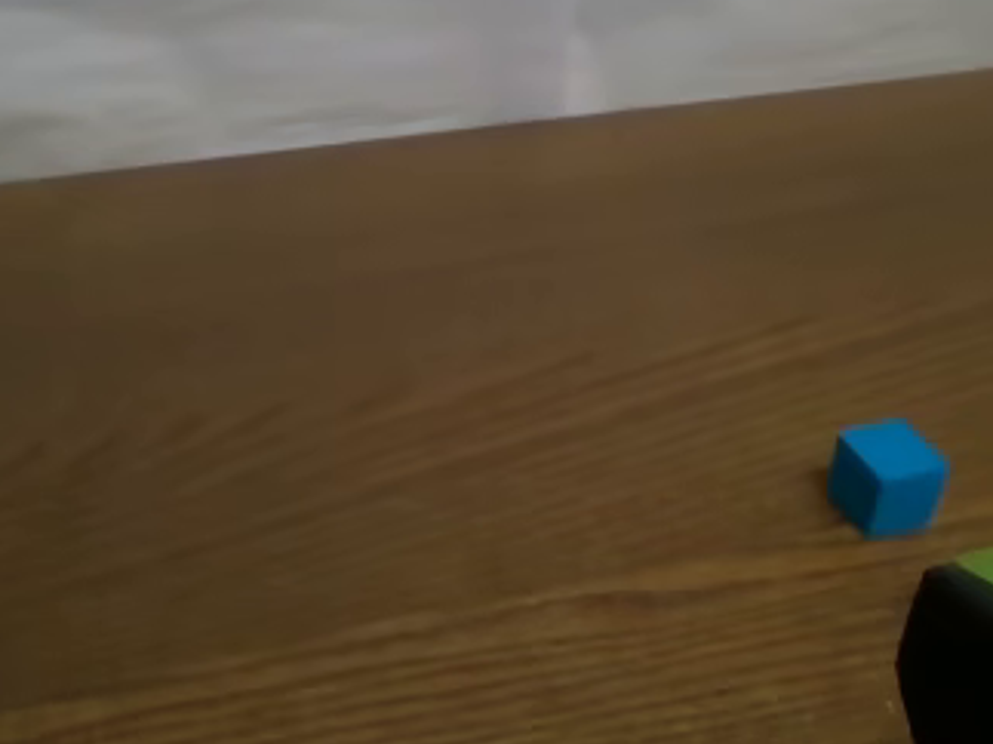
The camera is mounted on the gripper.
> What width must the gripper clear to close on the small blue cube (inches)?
1.6 inches wide.
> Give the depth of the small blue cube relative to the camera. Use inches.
I'd say 13.1 inches.
